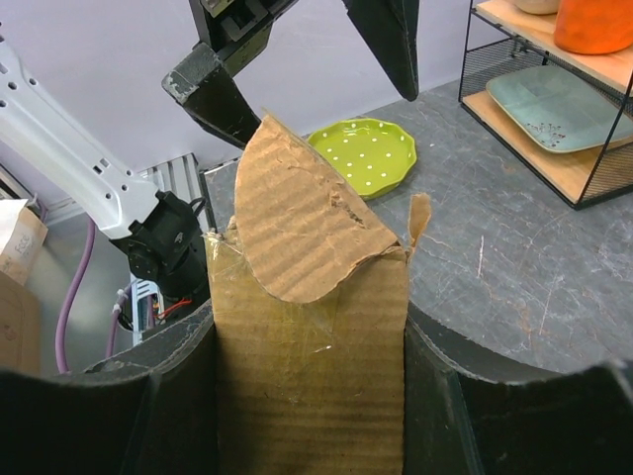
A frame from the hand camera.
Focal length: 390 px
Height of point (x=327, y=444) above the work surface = 302 millimetres
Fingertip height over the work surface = 290 millimetres
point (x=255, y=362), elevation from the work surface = 325 millimetres
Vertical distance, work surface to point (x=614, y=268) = 0 millimetres
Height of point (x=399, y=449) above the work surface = 300 millimetres
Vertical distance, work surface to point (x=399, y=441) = 302 millimetres
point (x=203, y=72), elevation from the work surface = 357 millimetres
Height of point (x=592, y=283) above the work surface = 0 millimetres
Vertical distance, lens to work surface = 415 millimetres
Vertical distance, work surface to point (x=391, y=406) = 309 millimetres
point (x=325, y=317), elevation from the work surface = 332 millimetres
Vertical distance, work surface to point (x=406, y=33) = 322 millimetres
